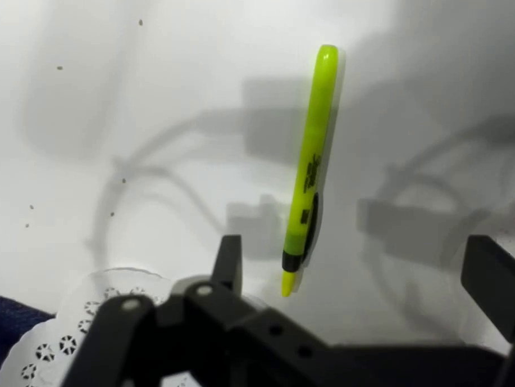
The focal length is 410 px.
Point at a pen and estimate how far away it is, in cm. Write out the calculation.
Pixel: (307, 165)
Opposite edges: (288, 295), (332, 45)
Apparent span = sqrt((332 - 288)^2 + (295 - 45)^2) = 254 px
True span: about 15.1 cm
Distance from the camera = focal length * true span / apparent span = 410 * 15.1 / 254 = 24.4 cm
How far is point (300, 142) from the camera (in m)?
0.234
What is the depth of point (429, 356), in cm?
9.2
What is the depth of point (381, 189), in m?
0.241
